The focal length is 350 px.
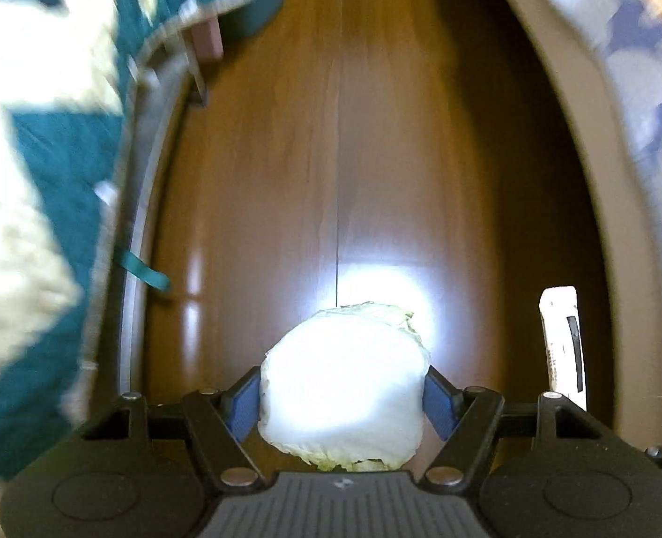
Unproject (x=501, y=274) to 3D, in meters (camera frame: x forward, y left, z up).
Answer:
(0.438, -0.230, -0.006)

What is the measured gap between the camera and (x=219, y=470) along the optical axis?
2.34 inches

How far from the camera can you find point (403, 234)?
17.27 inches

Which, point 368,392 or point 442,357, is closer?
point 368,392

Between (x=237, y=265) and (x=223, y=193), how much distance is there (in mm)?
98

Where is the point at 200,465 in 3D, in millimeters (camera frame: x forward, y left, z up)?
(63, 28, -41)

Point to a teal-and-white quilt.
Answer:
[42,141]

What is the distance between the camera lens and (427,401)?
12.9cm

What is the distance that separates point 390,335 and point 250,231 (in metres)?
0.318

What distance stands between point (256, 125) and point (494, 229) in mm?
363

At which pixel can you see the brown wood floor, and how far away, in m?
(336, 141), 0.462 m

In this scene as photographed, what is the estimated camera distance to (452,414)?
0.341ft

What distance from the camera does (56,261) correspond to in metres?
0.143

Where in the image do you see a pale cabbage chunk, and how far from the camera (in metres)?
[343,390], 0.130 metres

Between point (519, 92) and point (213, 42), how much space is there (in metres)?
0.541

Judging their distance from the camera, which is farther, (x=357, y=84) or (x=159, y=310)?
(x=357, y=84)

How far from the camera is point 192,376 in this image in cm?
37.9

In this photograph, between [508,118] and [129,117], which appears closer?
[129,117]

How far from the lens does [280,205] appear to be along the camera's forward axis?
0.434 metres

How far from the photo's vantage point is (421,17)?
55.3 centimetres
